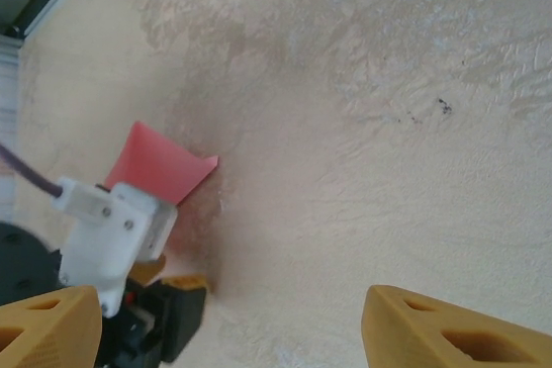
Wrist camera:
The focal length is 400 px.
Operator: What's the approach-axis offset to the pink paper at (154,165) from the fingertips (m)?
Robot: roughly 0.271 meters
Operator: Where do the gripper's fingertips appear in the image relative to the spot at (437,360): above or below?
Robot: above
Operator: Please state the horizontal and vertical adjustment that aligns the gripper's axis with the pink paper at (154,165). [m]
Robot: left: 0.076 meters / down: 0.104 meters
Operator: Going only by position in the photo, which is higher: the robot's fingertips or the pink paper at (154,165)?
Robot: the pink paper at (154,165)
